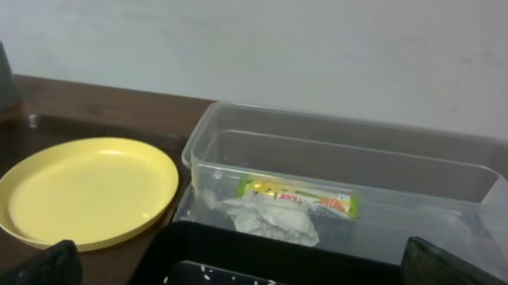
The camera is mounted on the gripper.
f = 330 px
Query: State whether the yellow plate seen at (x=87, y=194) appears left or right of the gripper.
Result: left
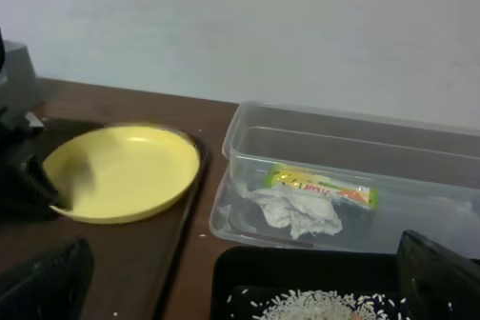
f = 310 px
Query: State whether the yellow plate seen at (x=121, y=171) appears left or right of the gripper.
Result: left
